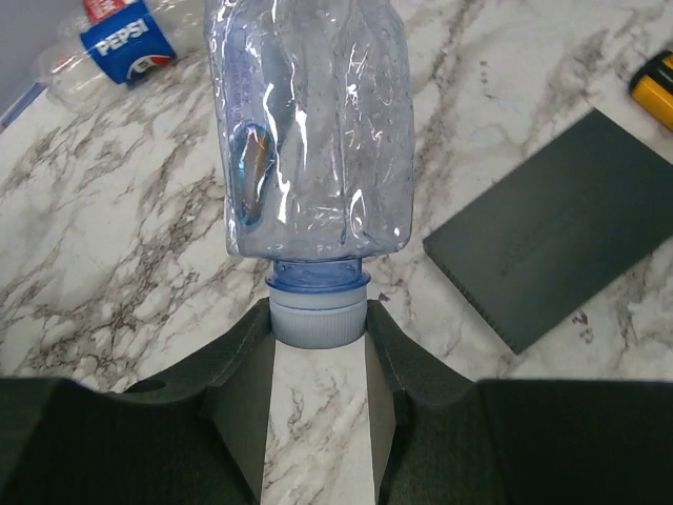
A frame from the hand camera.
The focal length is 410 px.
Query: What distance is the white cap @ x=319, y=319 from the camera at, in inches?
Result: 5 inches
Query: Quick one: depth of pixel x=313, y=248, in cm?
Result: 11 centimeters
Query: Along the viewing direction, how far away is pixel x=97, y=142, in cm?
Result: 45 centimeters
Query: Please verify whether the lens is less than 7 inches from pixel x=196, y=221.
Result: no
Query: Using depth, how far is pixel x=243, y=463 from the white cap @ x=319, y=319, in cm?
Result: 4 centimeters
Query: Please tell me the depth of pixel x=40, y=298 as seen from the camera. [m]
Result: 0.40 meters
